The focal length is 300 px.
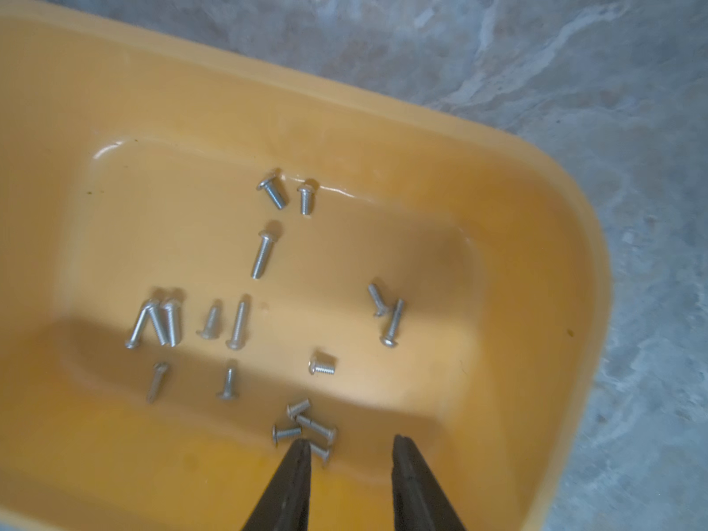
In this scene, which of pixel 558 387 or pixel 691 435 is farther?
pixel 691 435

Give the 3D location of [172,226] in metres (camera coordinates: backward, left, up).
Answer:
(-0.161, 0.098, 0.019)

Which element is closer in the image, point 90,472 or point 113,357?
point 90,472

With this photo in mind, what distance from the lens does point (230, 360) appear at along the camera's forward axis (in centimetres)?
16.3

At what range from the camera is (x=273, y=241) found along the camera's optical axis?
6.18 inches

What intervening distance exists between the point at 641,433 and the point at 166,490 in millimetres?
244

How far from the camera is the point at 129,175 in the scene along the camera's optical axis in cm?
15.9

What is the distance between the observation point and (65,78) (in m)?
0.123

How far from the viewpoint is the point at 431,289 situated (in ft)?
0.513

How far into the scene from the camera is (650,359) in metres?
0.155

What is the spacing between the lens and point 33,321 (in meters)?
0.157

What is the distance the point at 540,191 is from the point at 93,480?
214 mm

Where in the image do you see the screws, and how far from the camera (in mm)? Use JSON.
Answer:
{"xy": [263, 254], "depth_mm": 157}

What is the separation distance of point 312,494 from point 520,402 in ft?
0.362

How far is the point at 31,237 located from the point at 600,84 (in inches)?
11.58

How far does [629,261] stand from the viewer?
155mm

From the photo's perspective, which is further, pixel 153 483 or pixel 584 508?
pixel 584 508

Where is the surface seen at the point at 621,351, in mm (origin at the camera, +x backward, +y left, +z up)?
(-156, -141, -42)
